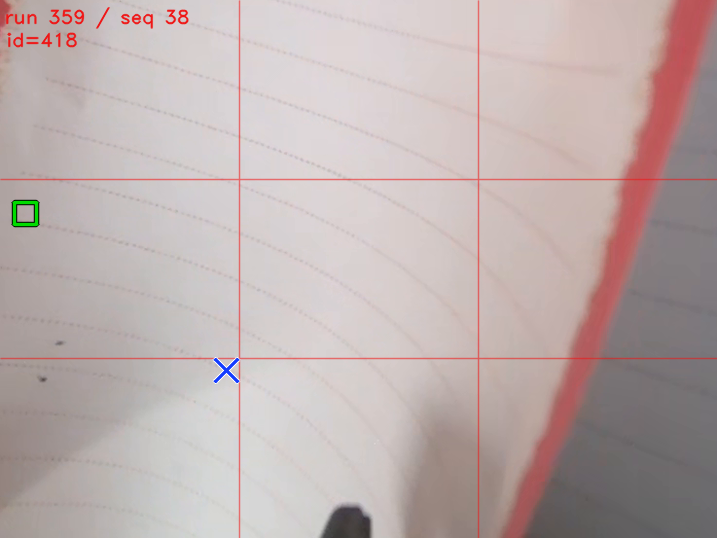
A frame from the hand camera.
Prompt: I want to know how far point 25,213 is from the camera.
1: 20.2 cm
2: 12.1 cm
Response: 2: 12.1 cm

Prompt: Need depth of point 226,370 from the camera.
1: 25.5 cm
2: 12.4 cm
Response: 2: 12.4 cm

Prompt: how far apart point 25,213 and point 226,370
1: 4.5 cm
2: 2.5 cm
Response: 1: 4.5 cm

